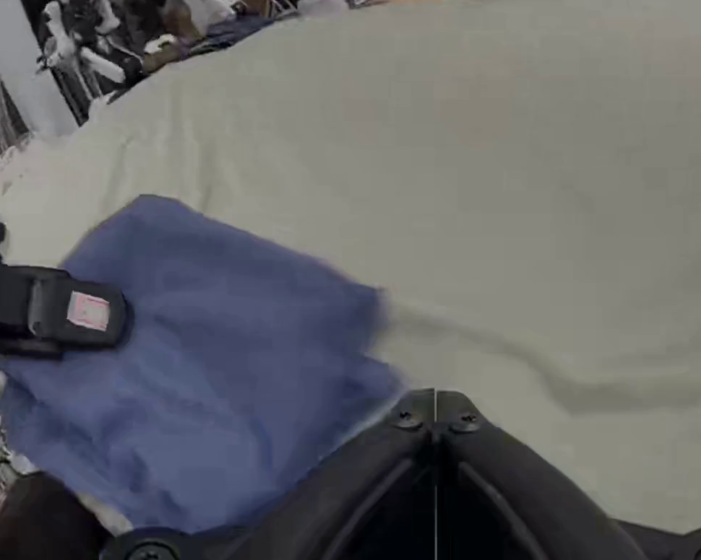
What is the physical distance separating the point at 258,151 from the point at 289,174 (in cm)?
8.7

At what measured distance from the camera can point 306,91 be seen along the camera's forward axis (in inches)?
21.33

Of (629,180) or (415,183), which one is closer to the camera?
(629,180)

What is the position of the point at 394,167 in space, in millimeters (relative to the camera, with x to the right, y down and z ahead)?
(36, -96, 340)

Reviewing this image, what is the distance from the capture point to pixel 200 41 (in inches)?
41.14

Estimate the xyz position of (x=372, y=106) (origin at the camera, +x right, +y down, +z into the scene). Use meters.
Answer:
(0.021, -0.198, 0.442)

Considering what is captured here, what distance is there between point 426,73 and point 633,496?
49.8 cm

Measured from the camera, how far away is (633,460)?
13.8 centimetres

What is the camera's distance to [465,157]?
0.319 meters

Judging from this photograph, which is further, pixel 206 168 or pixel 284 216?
pixel 206 168

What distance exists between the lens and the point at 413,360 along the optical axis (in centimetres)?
21.0

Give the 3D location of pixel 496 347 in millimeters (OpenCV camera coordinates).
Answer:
(73, 36, 199)

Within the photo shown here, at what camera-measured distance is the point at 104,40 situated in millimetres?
2393

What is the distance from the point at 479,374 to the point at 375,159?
0.231 m

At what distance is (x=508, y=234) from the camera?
0.249m

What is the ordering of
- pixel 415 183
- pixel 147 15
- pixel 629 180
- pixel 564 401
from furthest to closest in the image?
1. pixel 147 15
2. pixel 415 183
3. pixel 629 180
4. pixel 564 401

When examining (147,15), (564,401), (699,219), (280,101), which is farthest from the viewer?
(147,15)

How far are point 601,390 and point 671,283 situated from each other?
0.082 metres

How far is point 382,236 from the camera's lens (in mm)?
285

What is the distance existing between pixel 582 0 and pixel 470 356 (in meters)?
0.802

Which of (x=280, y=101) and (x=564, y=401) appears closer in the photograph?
(x=564, y=401)

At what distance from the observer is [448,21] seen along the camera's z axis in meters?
0.643

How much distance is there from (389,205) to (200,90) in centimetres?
61.9
